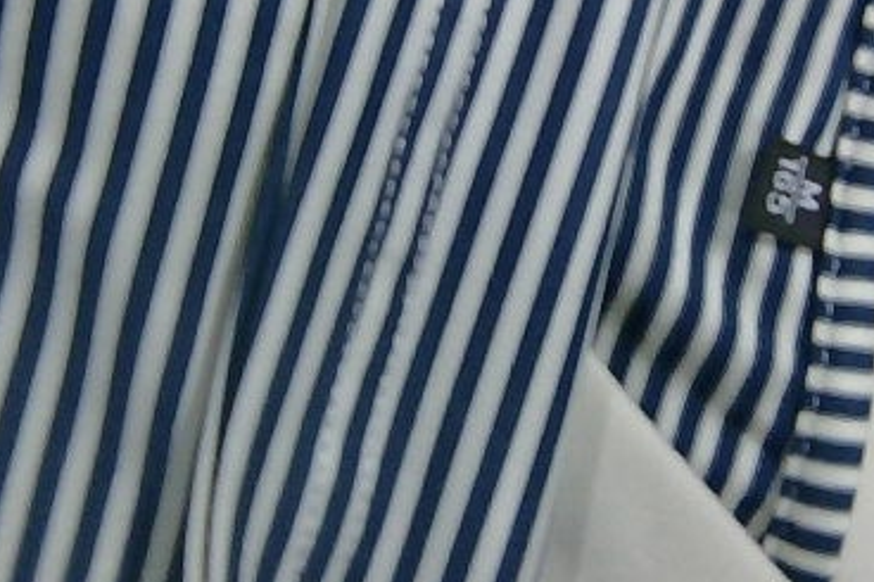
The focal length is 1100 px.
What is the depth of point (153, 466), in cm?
13.6
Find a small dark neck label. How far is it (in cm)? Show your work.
Location: (787, 205)
Endpoints: (778, 237), (802, 147)
Size in the image = √((802 − 778)² + (237 − 147)²) = 93 px
True size ≈ 1.4 cm
Depth = focal length × true size / size in the image = 1100 × 1.4 / 93 = 16.6 cm
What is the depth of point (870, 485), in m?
0.159
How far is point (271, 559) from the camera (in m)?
0.134
